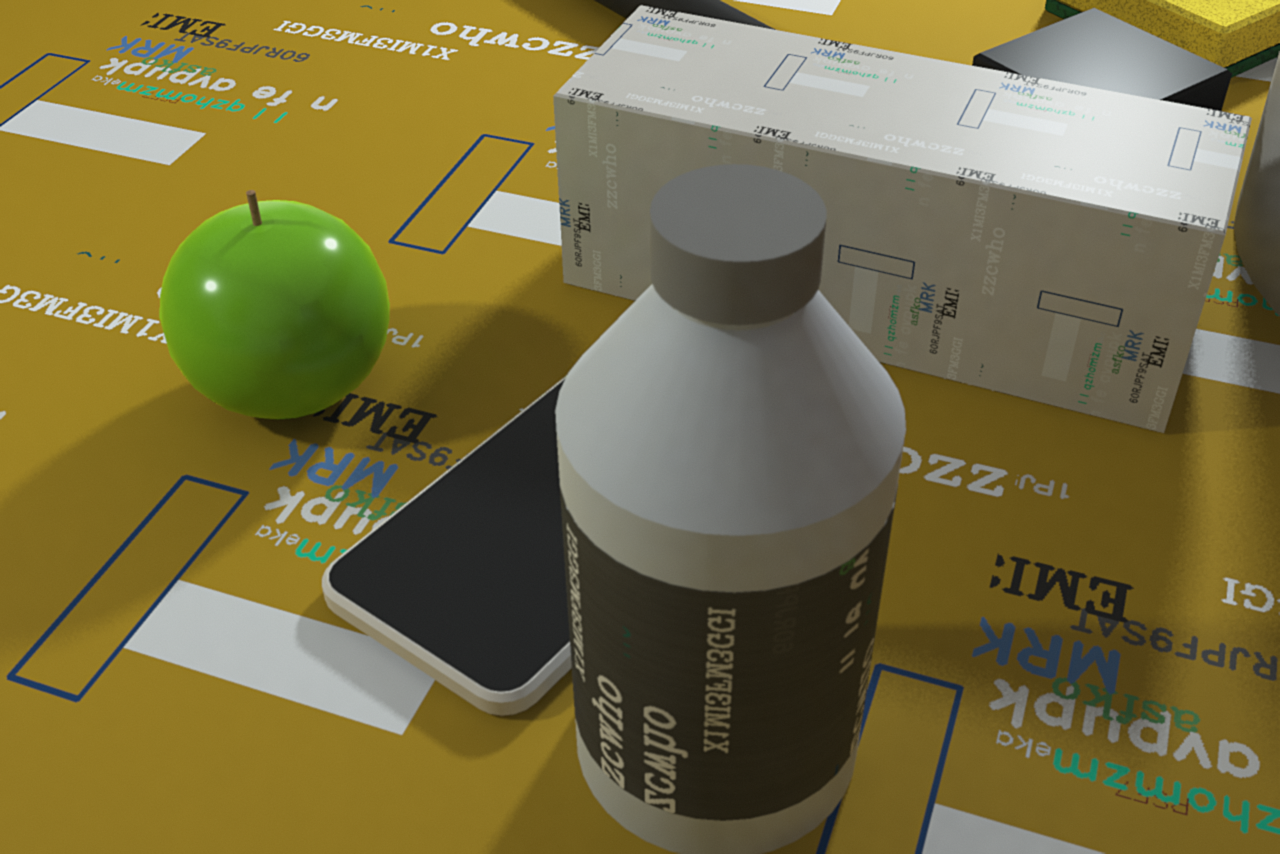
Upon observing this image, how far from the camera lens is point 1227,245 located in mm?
492

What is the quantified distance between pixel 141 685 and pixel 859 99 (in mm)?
258

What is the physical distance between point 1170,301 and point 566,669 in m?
0.192

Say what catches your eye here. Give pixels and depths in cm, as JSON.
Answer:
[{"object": "box", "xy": [923, 200], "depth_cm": 40.3}]

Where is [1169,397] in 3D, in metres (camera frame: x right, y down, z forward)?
(0.152, -0.008, 0.411)

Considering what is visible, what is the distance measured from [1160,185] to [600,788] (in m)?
0.221

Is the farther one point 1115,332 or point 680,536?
point 1115,332

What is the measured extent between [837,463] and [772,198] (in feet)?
0.156

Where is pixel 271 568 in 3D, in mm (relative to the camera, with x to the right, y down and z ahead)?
(-99, 38, 384)

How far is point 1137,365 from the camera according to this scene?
40.9 cm

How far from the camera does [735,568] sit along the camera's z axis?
25.5 cm

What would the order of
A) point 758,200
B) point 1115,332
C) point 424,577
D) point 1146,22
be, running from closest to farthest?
point 758,200, point 424,577, point 1115,332, point 1146,22

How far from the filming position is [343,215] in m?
0.511

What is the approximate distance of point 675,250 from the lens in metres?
0.237

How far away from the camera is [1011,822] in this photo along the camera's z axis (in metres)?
0.323

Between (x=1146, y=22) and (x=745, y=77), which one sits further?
(x=1146, y=22)

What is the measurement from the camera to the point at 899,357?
441 mm

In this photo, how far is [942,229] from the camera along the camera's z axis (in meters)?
0.407
